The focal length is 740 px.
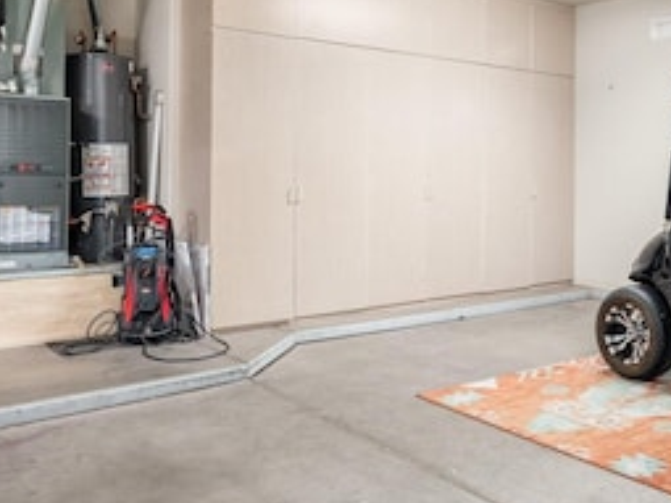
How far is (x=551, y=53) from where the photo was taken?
7294 mm

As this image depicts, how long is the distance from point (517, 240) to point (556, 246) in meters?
0.59

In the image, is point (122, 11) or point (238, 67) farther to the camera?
point (122, 11)

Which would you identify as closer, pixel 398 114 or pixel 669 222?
pixel 669 222

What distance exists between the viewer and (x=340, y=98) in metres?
6.14

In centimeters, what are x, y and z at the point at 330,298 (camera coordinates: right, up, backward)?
(1, -37, -627)

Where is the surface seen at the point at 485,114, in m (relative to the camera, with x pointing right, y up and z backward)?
(1.47, 1.34, -6.94)

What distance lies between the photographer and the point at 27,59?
5.70 meters

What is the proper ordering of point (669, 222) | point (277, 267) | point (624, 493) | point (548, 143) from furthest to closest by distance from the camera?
point (548, 143)
point (277, 267)
point (669, 222)
point (624, 493)

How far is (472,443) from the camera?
3512 millimetres

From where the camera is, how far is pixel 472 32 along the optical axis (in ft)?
22.2

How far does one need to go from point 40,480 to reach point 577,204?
226 inches

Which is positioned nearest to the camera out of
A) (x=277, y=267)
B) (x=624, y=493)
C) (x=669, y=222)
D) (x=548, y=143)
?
(x=624, y=493)

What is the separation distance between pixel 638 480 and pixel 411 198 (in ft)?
12.9

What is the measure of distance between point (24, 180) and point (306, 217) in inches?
76.9

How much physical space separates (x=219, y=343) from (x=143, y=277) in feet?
2.29

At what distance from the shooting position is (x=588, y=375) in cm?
446

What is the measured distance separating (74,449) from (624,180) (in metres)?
5.34

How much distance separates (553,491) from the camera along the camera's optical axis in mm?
2965

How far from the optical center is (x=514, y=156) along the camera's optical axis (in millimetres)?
7169

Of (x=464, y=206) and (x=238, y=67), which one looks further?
(x=464, y=206)

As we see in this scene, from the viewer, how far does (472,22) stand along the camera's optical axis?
6.75 metres

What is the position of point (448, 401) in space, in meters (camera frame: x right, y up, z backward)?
(0.65, -0.81, -4.12)
